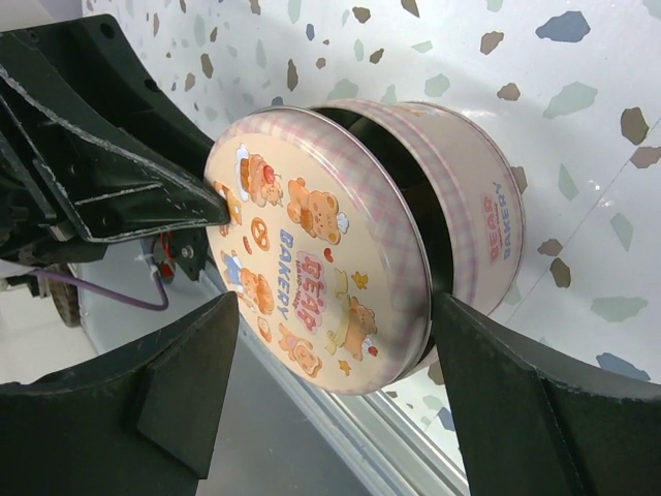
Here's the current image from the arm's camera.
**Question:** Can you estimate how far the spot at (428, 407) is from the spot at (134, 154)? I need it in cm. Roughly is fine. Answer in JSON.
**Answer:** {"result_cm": 22}

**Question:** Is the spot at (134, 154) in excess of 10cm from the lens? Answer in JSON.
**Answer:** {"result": true}

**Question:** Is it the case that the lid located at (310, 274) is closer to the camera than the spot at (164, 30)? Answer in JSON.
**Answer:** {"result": true}

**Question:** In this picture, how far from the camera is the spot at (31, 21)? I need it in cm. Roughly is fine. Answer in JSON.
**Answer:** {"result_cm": 20}

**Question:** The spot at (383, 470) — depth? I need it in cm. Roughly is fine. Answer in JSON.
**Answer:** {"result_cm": 30}

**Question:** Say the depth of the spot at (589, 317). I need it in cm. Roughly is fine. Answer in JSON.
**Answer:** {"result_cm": 18}

